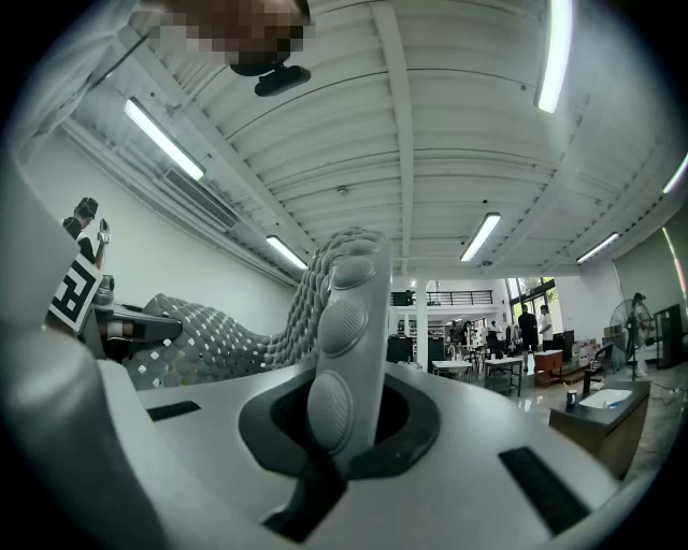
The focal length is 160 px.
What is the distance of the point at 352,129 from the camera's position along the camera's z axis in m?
1.09

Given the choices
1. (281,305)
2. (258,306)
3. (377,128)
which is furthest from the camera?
(281,305)

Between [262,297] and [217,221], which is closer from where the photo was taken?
[217,221]

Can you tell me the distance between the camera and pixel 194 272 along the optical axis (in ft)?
7.02

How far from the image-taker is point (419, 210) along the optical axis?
6.304 feet

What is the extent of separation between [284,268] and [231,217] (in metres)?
2.07

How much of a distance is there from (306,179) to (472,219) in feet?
7.42

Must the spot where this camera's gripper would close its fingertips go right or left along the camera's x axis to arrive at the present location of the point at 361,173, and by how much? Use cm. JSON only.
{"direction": "right", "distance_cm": 18.3}

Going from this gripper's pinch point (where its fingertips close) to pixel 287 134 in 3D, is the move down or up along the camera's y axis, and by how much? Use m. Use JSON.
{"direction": "up", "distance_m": 1.317}

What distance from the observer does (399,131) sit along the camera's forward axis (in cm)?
101.9

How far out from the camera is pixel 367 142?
1199 mm

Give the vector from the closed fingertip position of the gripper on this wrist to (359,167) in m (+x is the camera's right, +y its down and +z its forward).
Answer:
(0.155, -1.149, 1.347)

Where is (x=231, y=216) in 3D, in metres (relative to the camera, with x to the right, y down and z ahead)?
(-1.671, -0.878, 2.039)

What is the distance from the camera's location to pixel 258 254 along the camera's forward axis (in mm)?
3507

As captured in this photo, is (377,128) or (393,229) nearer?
(377,128)

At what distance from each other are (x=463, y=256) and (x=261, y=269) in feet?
12.73

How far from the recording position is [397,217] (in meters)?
2.13

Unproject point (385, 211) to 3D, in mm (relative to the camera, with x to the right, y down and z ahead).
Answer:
(537, -858, 2032)

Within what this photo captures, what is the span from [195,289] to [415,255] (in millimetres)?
4018

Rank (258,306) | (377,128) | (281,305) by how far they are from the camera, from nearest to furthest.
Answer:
(377,128) < (258,306) < (281,305)

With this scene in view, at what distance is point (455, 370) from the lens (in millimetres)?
2412

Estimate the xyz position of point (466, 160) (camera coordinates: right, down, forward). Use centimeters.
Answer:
(116.9, -111.4, 115.2)

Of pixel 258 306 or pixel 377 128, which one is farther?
pixel 258 306

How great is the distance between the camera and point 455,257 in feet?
9.34

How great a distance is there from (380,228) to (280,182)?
152.9 cm

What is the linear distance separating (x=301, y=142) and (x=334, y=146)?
311 mm

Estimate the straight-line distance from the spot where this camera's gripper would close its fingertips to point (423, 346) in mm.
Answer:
3488
